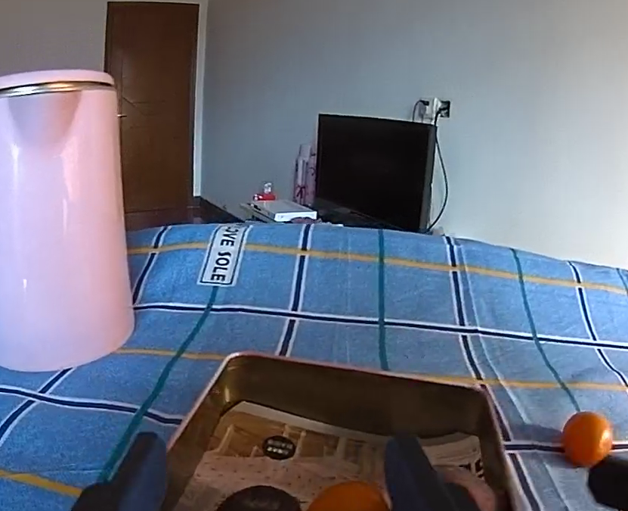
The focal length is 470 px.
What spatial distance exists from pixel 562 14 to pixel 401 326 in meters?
1.421

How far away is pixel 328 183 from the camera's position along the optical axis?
2.226m

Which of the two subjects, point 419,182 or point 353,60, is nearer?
point 419,182

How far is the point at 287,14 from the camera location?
9.021 ft

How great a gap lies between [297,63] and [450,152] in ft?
4.527

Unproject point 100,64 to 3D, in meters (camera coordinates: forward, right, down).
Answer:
(3.650, -1.871, -1.807)

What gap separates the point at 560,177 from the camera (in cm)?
135.4

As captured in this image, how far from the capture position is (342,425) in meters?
0.263

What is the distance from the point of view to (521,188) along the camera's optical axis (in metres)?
1.498

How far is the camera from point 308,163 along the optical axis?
2475 mm

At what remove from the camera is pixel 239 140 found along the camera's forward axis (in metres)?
3.596

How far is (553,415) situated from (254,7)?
140.59 inches

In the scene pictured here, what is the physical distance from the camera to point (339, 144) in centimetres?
210.4

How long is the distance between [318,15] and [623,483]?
2783 millimetres

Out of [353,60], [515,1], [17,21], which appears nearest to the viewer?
[515,1]

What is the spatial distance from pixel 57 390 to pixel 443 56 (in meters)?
1.858

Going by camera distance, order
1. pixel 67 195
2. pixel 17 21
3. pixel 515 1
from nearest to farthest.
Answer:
pixel 67 195 < pixel 515 1 < pixel 17 21

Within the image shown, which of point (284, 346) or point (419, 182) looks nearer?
point (284, 346)

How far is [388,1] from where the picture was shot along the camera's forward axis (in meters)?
1.948

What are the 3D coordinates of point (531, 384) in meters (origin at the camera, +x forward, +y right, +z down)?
(0.333, 0.177, 0.097)

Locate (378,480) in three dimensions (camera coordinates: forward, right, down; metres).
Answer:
(0.224, 0.037, 0.118)

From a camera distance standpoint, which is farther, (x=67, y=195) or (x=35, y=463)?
(x=67, y=195)

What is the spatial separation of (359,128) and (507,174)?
69.5 centimetres
